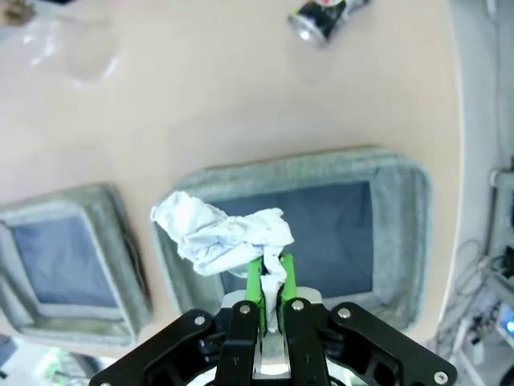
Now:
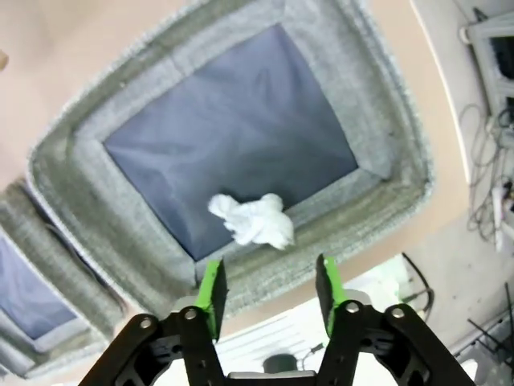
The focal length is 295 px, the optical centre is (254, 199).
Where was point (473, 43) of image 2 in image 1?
[498, 187]
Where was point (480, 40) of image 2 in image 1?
[505, 189]
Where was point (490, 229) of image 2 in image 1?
[446, 352]
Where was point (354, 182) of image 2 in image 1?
[364, 299]
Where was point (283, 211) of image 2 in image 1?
hidden
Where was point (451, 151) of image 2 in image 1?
[436, 299]
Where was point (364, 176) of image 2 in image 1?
[372, 298]
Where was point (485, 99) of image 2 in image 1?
[488, 239]
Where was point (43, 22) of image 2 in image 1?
[193, 71]
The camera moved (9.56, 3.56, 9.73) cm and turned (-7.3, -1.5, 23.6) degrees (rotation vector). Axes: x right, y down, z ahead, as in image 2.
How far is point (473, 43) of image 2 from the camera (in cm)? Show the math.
Match in image 1: (498, 187)
Lens distortion: too large to triangulate
Depth ≈ 94.6 cm
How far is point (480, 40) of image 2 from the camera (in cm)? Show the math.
Match in image 1: (505, 189)
Lens distortion: too large to triangulate
Depth ≈ 89.5 cm
